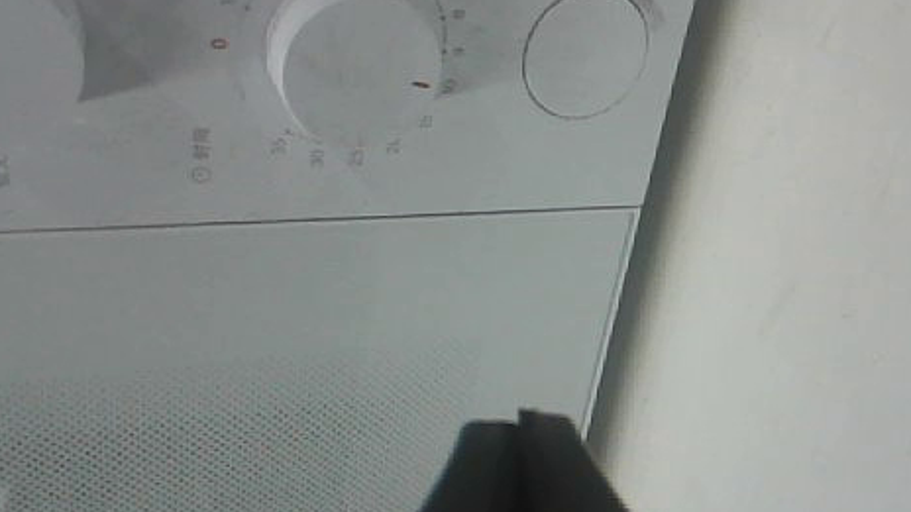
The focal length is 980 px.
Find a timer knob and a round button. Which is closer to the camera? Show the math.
Timer knob: at (352, 48), depth ~ 21.3 cm
Round button: at (588, 42), depth ~ 25.3 cm
Comparison: 21.3 < 25.3
Answer: timer knob
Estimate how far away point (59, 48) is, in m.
0.192
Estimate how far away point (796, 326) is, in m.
0.245
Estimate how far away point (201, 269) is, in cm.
24.6
